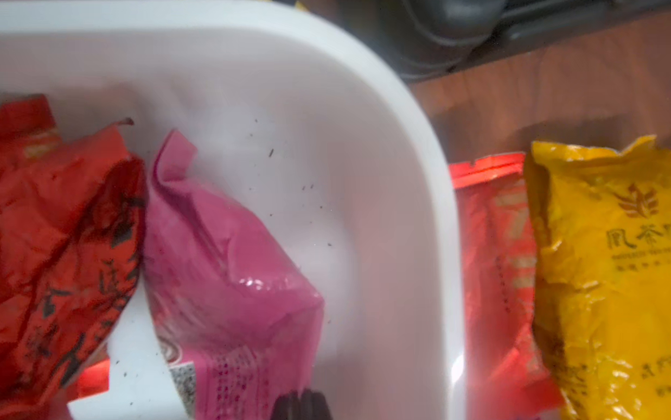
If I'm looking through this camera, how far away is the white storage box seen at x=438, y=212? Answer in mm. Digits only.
89
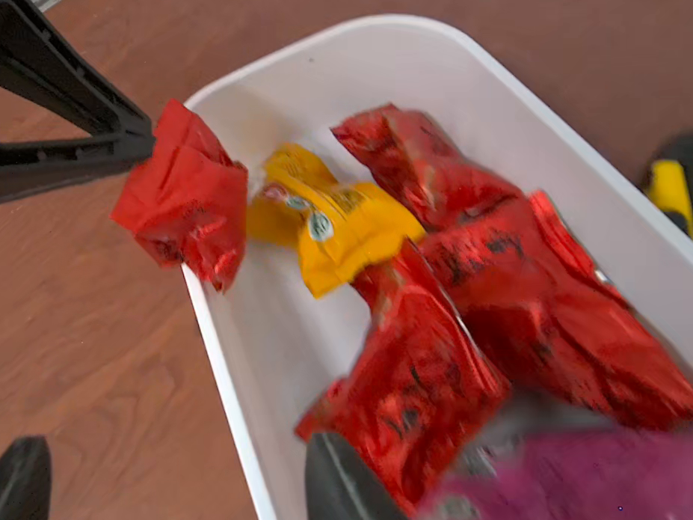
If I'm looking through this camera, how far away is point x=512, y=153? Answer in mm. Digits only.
256
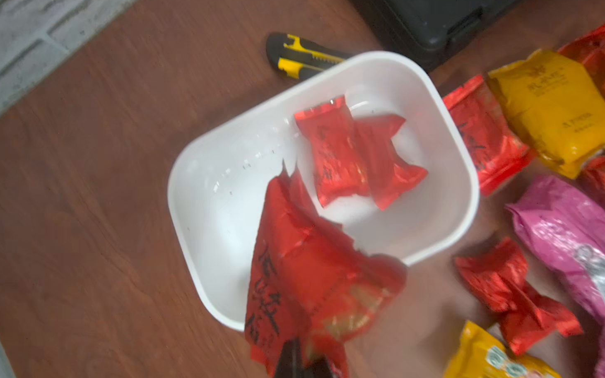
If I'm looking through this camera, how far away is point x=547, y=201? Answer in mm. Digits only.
242
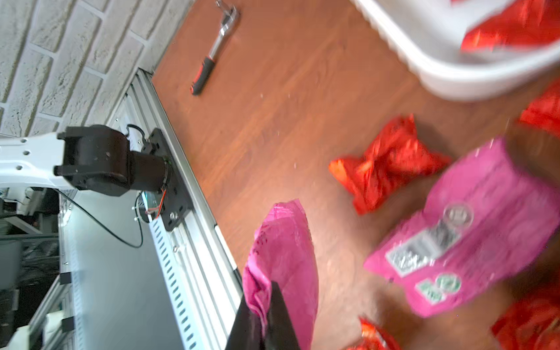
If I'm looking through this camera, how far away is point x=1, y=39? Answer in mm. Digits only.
367
